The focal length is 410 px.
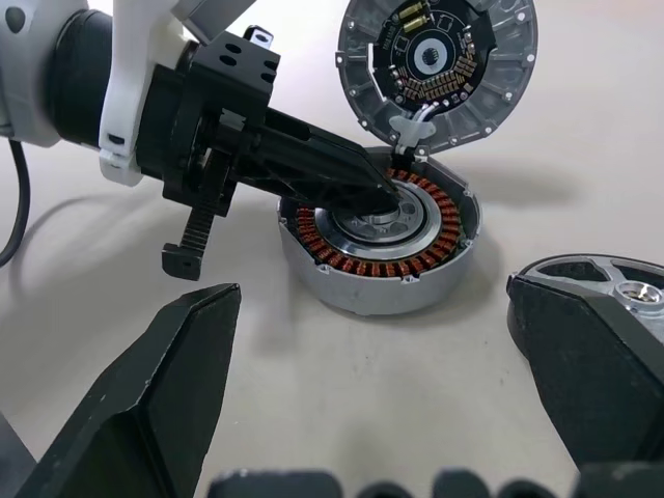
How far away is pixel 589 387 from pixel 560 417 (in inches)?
0.46

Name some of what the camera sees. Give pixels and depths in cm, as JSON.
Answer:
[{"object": "rotor", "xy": [623, 285], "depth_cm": 16.9}, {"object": "housing", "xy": [442, 223], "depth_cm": 18.8}]

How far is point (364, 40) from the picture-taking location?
20.3 cm

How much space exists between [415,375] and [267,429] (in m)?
0.06

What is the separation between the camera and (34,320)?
184 mm

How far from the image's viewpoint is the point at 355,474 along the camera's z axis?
13.7 cm

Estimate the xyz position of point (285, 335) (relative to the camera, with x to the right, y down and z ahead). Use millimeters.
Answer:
(-17, 38, 175)

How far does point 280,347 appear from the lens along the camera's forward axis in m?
0.17

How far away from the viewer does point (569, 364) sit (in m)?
0.08

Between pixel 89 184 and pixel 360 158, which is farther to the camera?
pixel 89 184

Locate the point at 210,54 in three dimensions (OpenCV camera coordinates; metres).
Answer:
(-0.040, -0.067, 0.142)

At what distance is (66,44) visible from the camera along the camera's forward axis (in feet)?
0.45

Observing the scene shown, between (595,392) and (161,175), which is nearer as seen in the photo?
(595,392)

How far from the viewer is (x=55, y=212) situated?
0.770 feet

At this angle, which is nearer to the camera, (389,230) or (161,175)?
(161,175)

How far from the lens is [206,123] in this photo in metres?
0.15

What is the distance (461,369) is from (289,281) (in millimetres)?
84

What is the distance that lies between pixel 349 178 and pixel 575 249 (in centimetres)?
12.0
